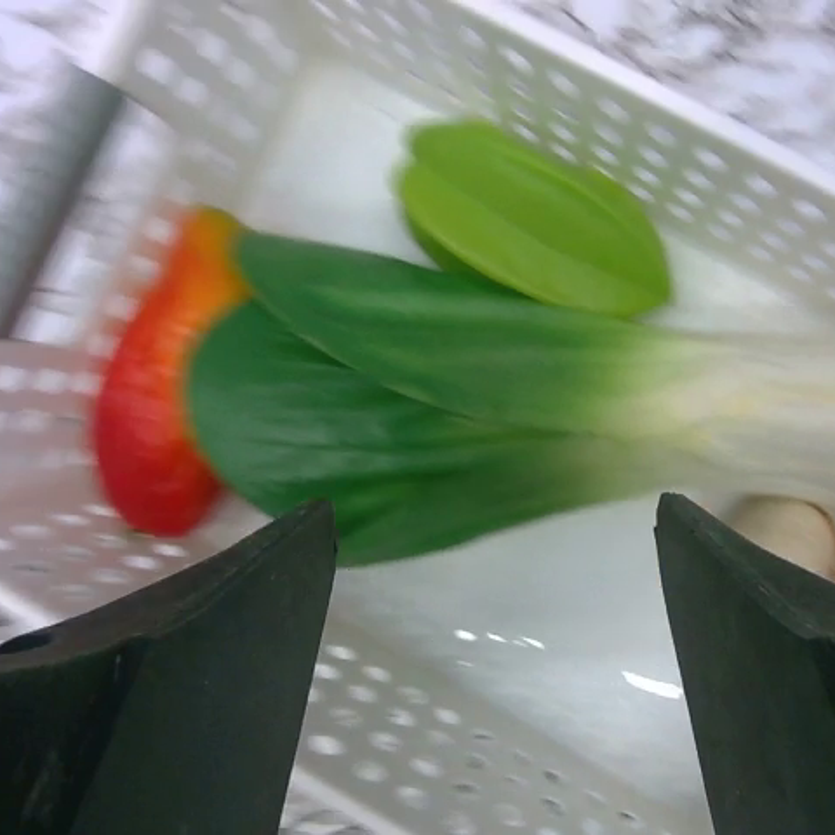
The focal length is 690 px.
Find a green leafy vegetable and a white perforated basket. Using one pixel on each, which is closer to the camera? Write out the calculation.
Green leafy vegetable: at (494, 207), depth ~ 20.8 cm
White perforated basket: at (534, 714), depth ~ 26.4 cm
Depths: 20.8 < 26.4
Closer to the camera: green leafy vegetable
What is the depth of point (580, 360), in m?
0.20
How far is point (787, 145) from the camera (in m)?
0.25
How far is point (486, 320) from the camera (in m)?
0.20
